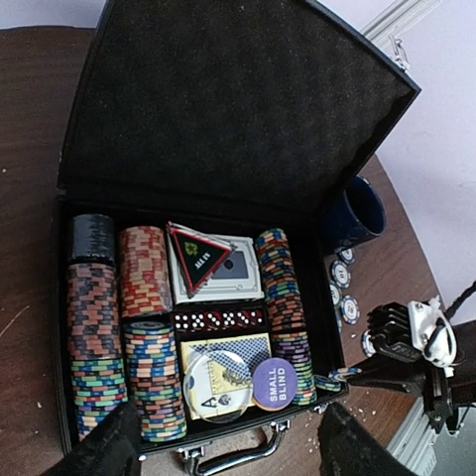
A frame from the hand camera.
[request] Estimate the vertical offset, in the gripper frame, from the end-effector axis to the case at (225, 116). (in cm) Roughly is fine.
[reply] up by 8
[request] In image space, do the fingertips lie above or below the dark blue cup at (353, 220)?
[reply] Below.
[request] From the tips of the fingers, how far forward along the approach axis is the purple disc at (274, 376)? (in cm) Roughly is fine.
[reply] 15
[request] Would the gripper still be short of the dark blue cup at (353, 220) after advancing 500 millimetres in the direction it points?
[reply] No.
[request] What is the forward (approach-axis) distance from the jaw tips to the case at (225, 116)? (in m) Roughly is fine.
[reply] 0.21
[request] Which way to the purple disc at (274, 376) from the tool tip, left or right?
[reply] right
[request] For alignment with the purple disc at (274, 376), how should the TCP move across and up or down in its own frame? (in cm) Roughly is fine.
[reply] right by 4, down by 13
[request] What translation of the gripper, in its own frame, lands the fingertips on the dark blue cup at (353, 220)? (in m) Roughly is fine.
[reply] right by 0.14, down by 0.04, forward by 0.28
